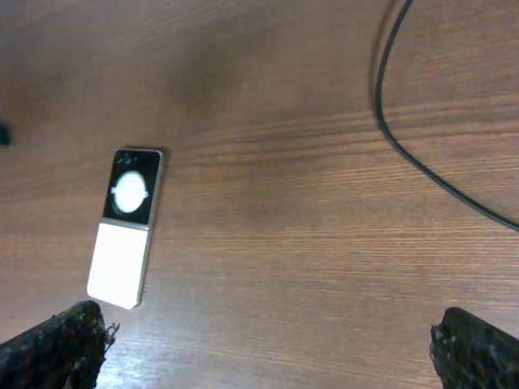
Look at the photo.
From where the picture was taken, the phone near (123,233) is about 0.38 m away.
